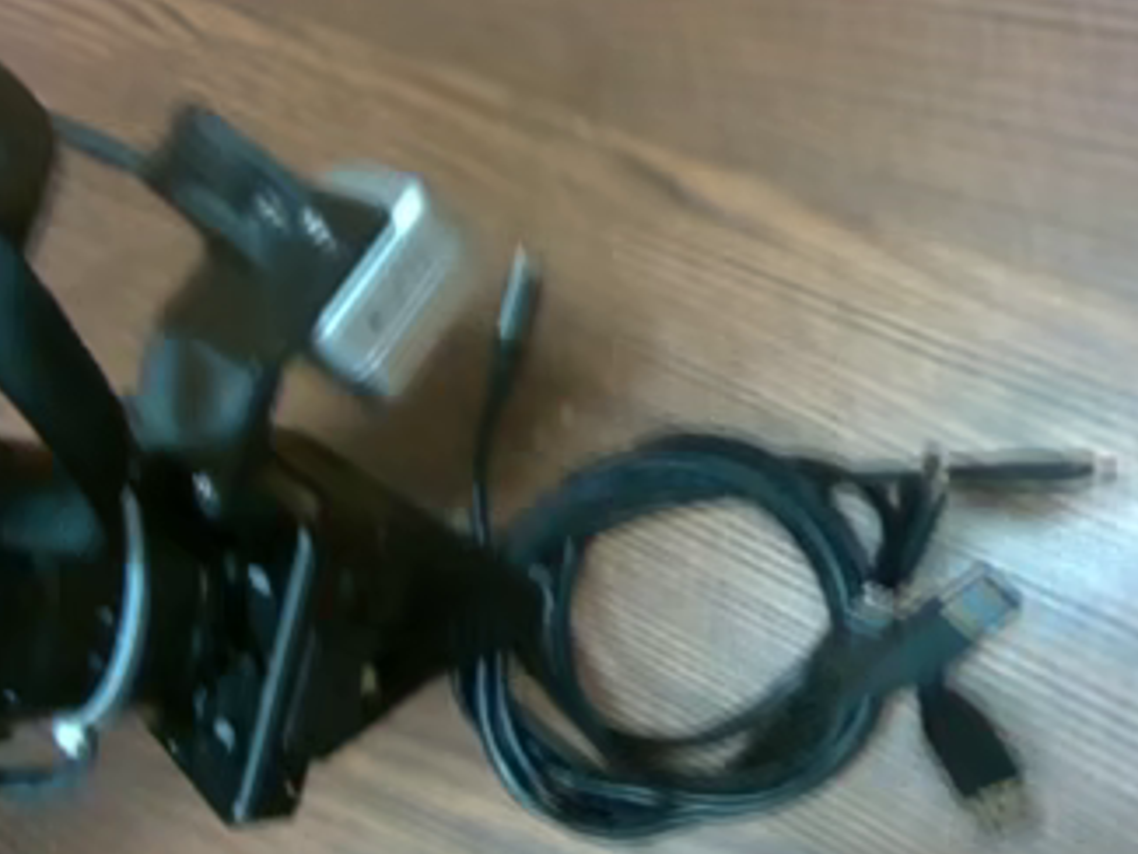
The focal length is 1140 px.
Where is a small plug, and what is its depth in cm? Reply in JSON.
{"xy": [968, 743], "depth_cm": 29.0}
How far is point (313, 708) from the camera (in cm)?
22.7
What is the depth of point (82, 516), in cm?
20.6
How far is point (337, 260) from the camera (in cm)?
22.5
